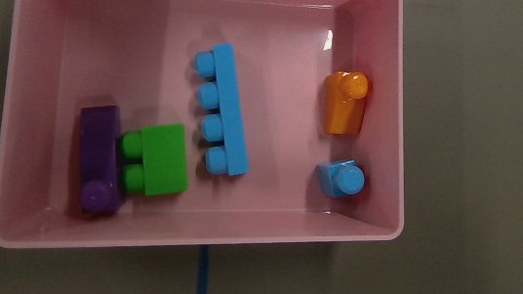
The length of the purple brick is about 96 millimeters.
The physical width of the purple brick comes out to 33 millimeters.
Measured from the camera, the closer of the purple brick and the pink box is the purple brick.
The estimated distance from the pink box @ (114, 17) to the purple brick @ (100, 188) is 175 millimeters.
